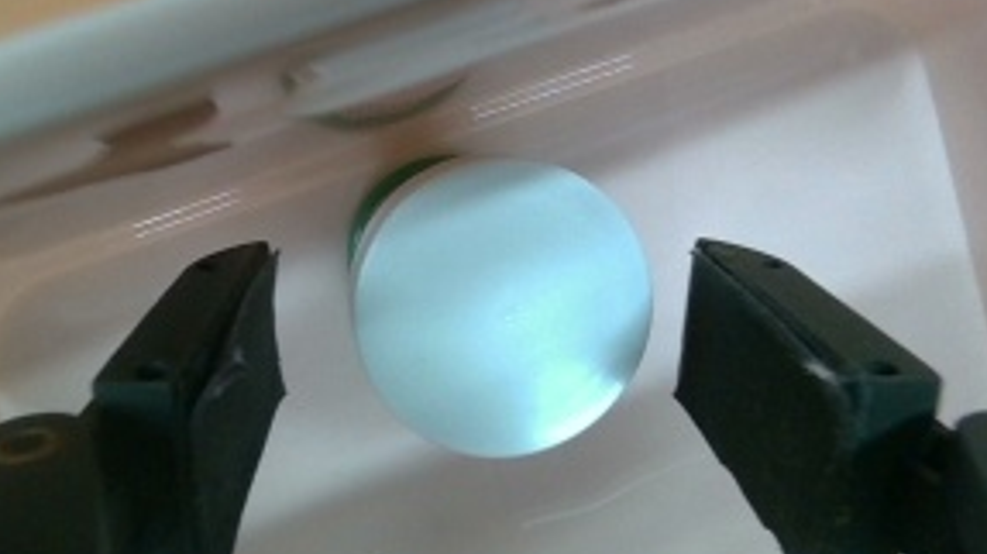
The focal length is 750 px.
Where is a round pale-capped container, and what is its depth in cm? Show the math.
Location: (496, 304)
Edge pixels: (352, 306), (651, 306)
Size in pixels = 651 − 352 = 299 px
Actual size ≈ 4.0 cm
Distance from the camera = focal length × actual size / size in pixels = 750 × 4.0 / 299 = 10.0 cm
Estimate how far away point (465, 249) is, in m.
0.097
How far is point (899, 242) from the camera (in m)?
0.163
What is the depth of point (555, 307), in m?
0.098
